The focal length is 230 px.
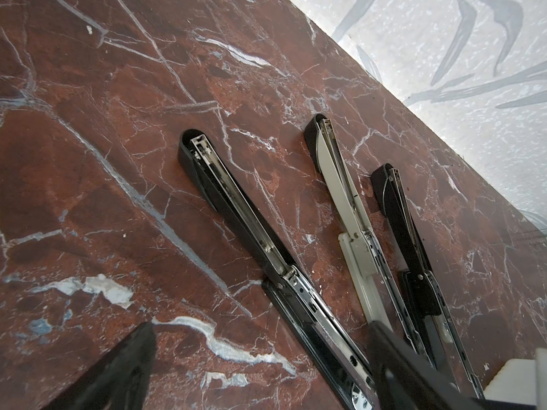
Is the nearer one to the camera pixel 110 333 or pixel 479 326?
pixel 110 333

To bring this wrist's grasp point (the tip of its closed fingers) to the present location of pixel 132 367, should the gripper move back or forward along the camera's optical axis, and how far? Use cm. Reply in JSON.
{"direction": "back", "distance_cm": 1.7}

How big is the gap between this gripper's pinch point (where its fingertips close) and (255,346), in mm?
114

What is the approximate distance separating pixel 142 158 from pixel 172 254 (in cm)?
8.0

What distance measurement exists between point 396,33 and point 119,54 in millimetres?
457

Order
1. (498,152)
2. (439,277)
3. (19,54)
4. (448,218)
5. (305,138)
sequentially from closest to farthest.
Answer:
(19,54) → (305,138) → (439,277) → (448,218) → (498,152)

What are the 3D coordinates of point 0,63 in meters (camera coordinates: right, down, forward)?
(-0.201, -0.098, 0.157)

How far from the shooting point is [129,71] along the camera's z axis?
20.6 centimetres

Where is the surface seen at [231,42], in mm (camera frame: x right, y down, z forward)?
(-54, -193, 288)

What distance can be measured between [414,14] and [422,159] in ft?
0.755

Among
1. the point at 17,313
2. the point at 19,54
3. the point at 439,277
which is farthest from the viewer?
the point at 439,277

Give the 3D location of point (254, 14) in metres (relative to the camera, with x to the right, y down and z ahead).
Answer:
(-0.028, -0.257, 0.330)

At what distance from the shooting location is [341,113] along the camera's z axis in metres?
0.362

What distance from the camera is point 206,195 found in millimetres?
200

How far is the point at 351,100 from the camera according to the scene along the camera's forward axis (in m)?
0.387

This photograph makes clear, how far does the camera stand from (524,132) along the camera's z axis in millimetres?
518

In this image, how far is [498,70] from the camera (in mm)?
441

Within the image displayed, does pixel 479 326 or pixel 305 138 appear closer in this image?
pixel 305 138

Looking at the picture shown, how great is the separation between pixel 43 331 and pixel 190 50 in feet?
0.868

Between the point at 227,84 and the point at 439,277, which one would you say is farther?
the point at 439,277

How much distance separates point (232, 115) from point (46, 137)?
160 mm

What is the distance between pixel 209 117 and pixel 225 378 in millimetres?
219

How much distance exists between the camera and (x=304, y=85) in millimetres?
337

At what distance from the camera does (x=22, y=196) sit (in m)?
0.142

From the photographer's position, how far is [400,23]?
417mm

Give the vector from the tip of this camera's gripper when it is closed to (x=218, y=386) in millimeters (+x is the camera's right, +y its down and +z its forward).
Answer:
(-35, 75, 74)

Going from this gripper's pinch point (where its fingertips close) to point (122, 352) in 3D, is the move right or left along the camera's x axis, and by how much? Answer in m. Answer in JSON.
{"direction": "left", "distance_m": 0.043}
